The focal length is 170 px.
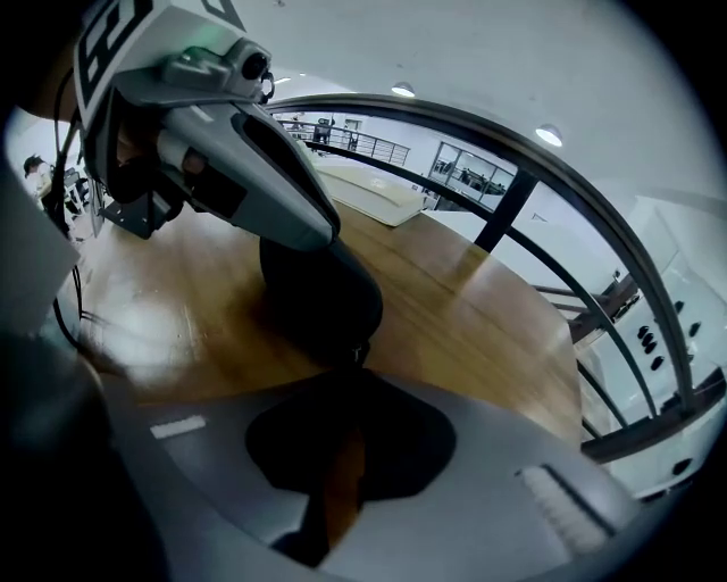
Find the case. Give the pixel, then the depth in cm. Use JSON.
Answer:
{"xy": [324, 291], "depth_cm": 10.4}

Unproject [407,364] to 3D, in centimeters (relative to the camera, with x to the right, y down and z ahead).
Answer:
(3.7, 6.1, 12.7)

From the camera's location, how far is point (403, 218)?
0.303 metres

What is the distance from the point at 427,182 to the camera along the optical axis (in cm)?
47.8

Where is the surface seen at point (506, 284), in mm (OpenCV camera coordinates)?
(258, -4, 253)

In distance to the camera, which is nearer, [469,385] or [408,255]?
[469,385]

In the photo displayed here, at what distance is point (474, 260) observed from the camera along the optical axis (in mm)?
280

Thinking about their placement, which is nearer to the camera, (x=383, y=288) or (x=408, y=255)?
(x=383, y=288)

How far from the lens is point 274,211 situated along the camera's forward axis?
71 millimetres

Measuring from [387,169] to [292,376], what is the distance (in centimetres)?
66.0

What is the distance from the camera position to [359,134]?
12.769 feet

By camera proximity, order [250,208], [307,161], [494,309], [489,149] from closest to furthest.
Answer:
1. [250,208]
2. [307,161]
3. [494,309]
4. [489,149]

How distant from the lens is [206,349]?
0.095 meters

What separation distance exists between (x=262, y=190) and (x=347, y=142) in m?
5.519

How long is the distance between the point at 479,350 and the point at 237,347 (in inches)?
8.45

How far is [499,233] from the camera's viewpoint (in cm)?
39.5

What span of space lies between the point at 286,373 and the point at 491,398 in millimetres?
170

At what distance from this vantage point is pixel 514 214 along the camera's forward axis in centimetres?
34.9
